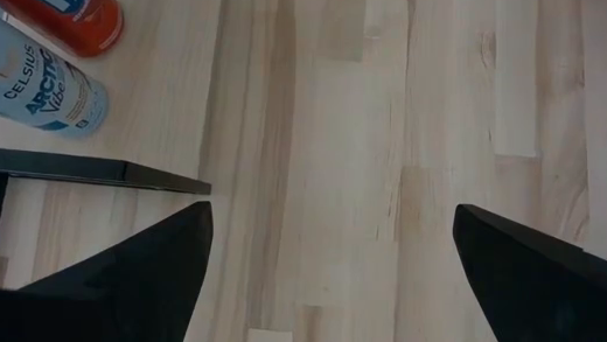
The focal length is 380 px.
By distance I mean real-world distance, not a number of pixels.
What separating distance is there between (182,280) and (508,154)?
369mm

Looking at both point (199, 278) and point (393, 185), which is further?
point (393, 185)

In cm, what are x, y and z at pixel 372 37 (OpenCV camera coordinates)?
(7.2, -13.9, 38.8)

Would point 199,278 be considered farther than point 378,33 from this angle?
No

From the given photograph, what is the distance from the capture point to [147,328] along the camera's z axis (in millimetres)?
72

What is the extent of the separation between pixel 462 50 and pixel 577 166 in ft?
0.531

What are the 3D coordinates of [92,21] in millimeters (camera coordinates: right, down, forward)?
(-169, -120, 300)

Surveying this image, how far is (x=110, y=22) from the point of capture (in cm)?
31.9

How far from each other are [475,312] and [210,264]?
0.828 feet

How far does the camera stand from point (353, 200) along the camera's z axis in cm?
36.7

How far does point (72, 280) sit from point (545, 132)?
42.3 centimetres

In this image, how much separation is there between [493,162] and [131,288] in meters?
0.375

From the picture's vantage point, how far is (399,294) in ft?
1.166

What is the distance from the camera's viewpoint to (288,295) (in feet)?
1.170

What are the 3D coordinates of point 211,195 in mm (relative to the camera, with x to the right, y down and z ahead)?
(-89, 24, 369)

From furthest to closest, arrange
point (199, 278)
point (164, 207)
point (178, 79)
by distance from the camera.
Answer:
point (164, 207), point (178, 79), point (199, 278)

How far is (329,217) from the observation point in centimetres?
36.5

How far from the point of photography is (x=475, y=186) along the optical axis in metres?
0.367

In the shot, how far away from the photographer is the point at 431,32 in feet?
1.271

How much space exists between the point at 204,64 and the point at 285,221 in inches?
6.43

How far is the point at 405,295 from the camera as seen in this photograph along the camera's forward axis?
1.165 ft

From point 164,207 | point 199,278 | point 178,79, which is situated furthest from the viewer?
point 164,207

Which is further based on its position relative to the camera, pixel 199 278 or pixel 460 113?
pixel 460 113
